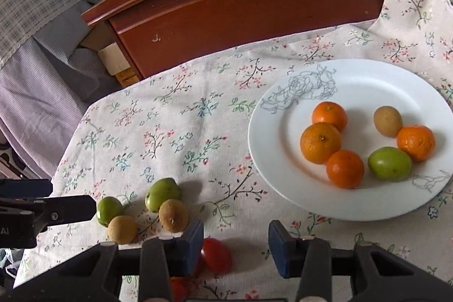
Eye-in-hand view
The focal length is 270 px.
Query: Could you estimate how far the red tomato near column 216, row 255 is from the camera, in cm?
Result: about 19.0 centimeters
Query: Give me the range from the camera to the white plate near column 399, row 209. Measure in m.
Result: about 0.164 meters
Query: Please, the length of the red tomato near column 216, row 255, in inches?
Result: about 1.2 inches
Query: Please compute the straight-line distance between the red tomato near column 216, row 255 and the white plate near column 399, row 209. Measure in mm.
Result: about 138 millimeters
